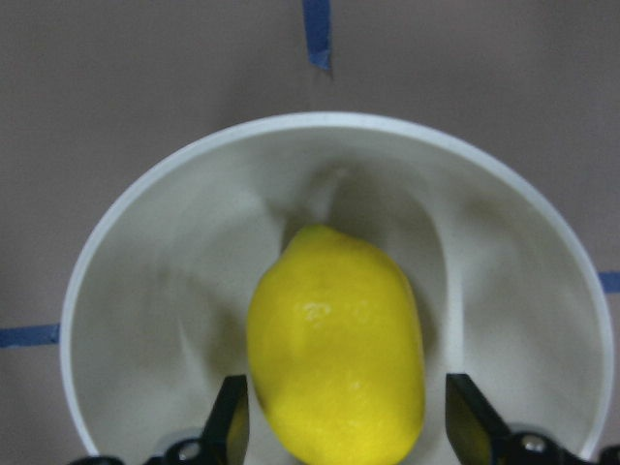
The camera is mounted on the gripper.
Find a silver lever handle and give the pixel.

I can't spot any silver lever handle.

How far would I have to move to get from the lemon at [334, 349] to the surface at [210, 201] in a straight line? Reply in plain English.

The surface at [210, 201] lies at a distance from the lemon at [334, 349] of about 61mm.

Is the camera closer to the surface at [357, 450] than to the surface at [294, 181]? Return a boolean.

true

